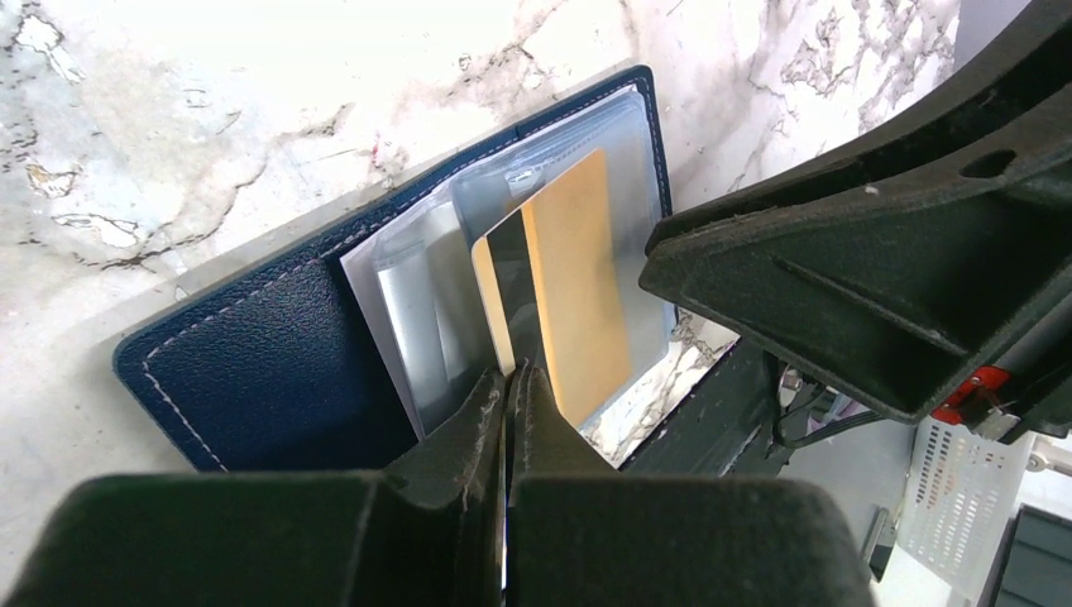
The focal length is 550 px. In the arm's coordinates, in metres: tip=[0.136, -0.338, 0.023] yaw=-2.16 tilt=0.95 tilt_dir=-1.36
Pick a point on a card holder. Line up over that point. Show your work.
Card holder: pixel (254, 372)
Spot straight below the gripper: (484, 367)
Offset right in the image ≈ -0.062 m
Offset up in the image ≈ 0.015 m
Image right, in the arm's axes = (cos(yaw), sin(yaw)) = (cos(-2.16), sin(-2.16)) = (-0.556, -0.831)
Image up, in the arm's axes = (-sin(yaw), cos(yaw)) = (0.831, -0.556)
Move = offset right × image right + offset up × image up = -0.062 × (-0.556, -0.831) + 0.015 × (0.831, -0.556) = (0.047, 0.043) m
New position = tip + move = (0.136, -0.338) + (0.047, 0.043) = (0.183, -0.295) m
Distance to move = √(0.047² + 0.043²) = 0.064 m
Lined up to begin with (within 0.02 m)? 0.064 ≥ 0.02, so no
